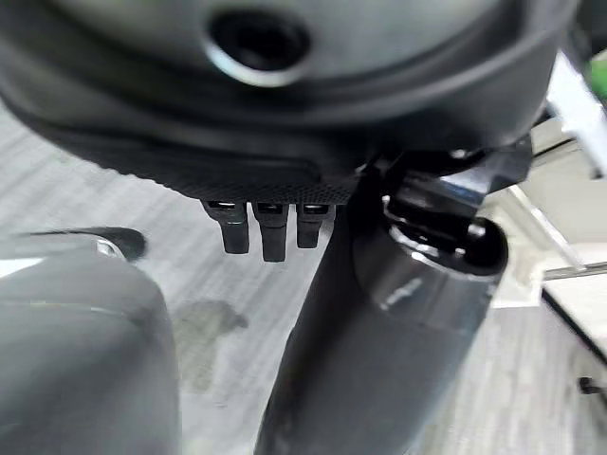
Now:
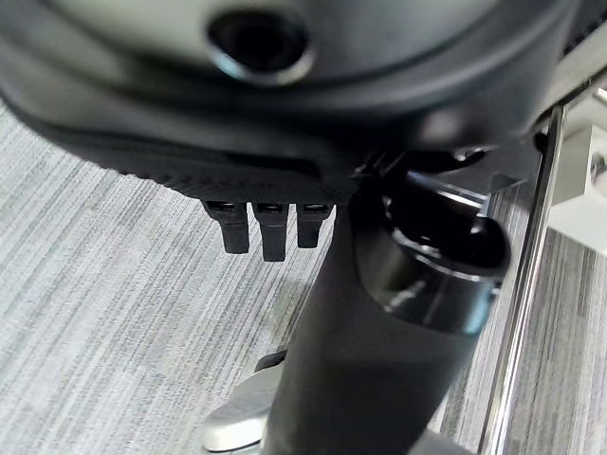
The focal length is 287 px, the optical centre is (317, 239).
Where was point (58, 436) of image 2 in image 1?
out of view
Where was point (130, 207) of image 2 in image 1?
hidden
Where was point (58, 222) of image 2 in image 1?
[0, 148]
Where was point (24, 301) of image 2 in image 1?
out of view
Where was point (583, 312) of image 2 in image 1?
hidden
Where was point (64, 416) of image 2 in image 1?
out of view
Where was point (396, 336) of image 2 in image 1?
on the gripper
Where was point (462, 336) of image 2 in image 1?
on the gripper
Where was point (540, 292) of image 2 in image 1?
hidden
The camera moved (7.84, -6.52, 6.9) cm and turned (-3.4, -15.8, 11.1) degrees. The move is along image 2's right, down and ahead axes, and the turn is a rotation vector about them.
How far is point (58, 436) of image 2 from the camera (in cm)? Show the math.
Same point in image 1: out of view, so can't triangulate
Estimated depth ~ 50.2 cm
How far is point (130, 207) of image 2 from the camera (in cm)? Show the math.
Same point in image 1: hidden, so can't triangulate
Estimated depth ~ 59.9 cm
